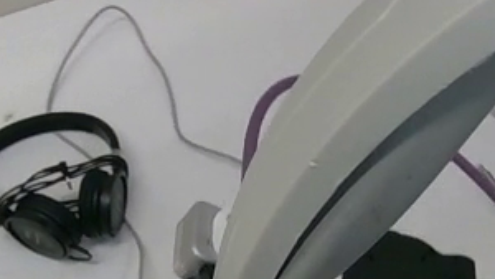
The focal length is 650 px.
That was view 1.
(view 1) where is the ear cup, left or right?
left
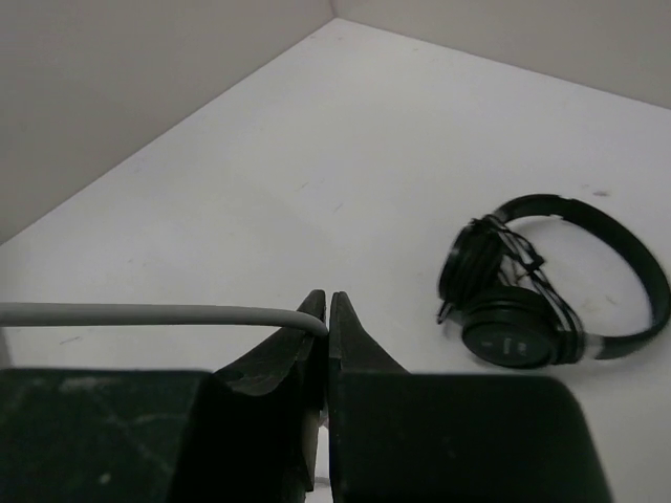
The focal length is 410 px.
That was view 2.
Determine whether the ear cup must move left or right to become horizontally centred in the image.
left
